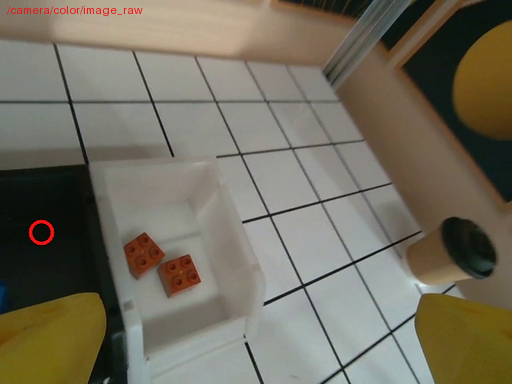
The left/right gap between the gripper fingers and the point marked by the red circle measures 0.200 metres left.
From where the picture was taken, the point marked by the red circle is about 0.290 metres away.
